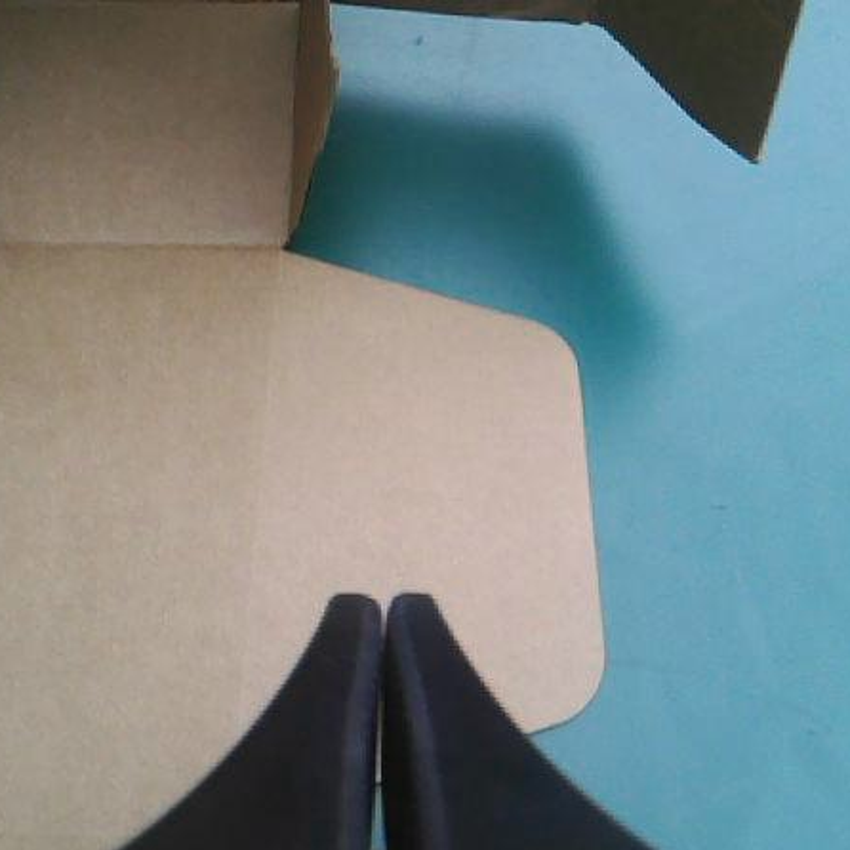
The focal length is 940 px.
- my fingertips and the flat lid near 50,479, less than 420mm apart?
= Yep.
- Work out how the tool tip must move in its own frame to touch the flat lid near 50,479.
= Left: 97mm / down: 45mm / forward: 153mm.
